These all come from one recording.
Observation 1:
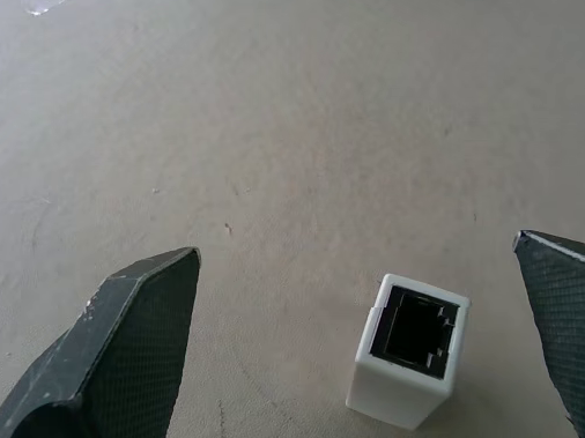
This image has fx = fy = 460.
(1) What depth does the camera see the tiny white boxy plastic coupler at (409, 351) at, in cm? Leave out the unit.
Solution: 8.7
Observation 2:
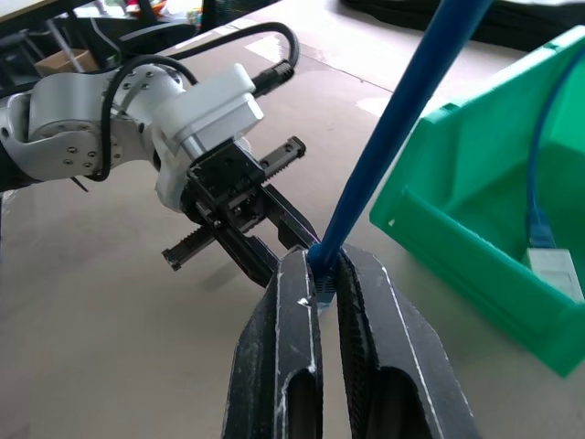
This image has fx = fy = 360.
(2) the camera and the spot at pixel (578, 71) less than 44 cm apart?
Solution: Yes.
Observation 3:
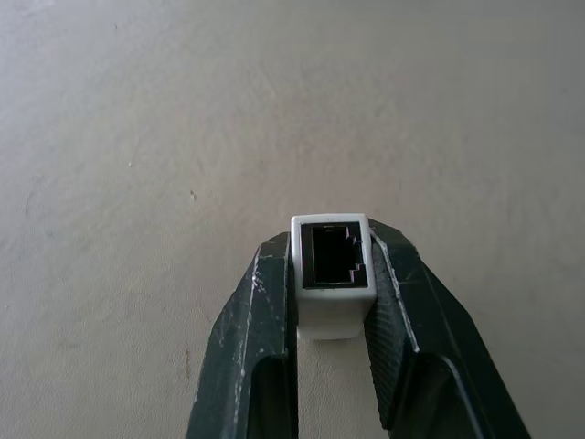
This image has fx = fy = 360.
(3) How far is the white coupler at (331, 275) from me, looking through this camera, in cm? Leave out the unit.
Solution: 8.7
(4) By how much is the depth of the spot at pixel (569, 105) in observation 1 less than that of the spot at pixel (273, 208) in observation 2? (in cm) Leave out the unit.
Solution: 4.7
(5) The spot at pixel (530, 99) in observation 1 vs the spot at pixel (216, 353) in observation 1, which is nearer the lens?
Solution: spot at pixel (216, 353) in observation 1
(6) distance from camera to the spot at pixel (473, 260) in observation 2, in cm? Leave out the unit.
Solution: 17.4
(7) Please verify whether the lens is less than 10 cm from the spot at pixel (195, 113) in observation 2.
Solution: No.
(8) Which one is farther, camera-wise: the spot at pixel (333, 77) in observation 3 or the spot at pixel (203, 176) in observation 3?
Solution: spot at pixel (333, 77) in observation 3
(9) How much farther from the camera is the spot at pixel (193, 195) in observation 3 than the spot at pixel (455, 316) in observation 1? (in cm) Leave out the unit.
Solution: 4.3
